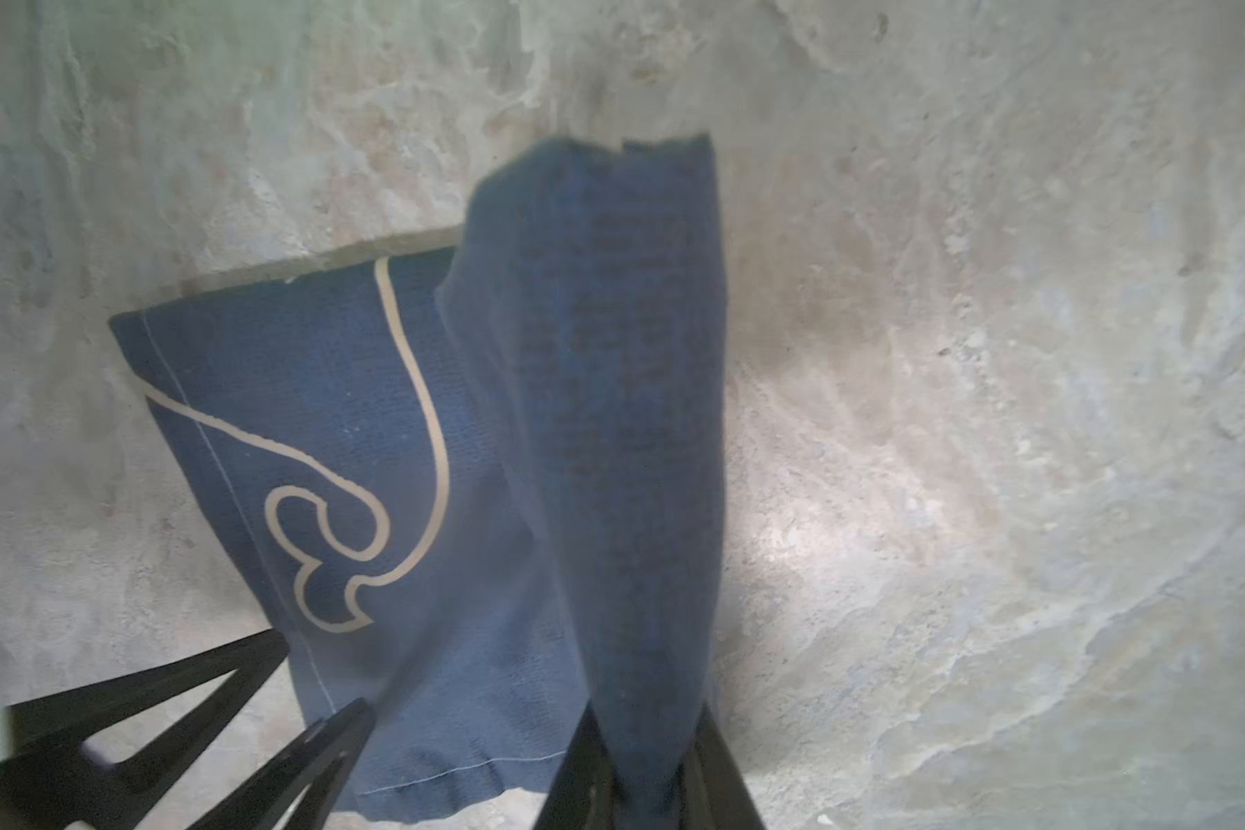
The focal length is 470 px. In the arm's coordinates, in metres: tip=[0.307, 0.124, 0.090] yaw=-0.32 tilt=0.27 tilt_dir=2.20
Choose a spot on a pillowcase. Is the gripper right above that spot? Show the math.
Pillowcase: at (344, 430)
Going straight down, the gripper lands at: (698, 513)
Offset right in the image: about -0.139 m
Offset up in the image: about 0.021 m
Image right, in the arm's axes = (cos(yaw), sin(yaw)) = (cos(-0.32), sin(-0.32)) = (0.949, -0.315)
Image up, in the arm's axes = (-sin(yaw), cos(yaw)) = (0.315, 0.949)
Move = offset right * image right + offset up * image up = -0.139 * (0.949, -0.315) + 0.021 * (0.315, 0.949) = (-0.125, 0.064) m
Target = tip + move = (0.307, 0.124) + (-0.125, 0.064) = (0.182, 0.188) m
Distance to move = sqrt((-0.125)^2 + 0.064^2) = 0.140 m
Lined up (within 0.02 m)? 0.140 >= 0.02, so no
